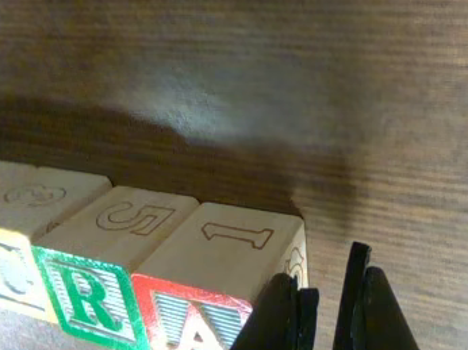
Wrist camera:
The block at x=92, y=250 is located 0.05 meters from the end effector's fingertips.
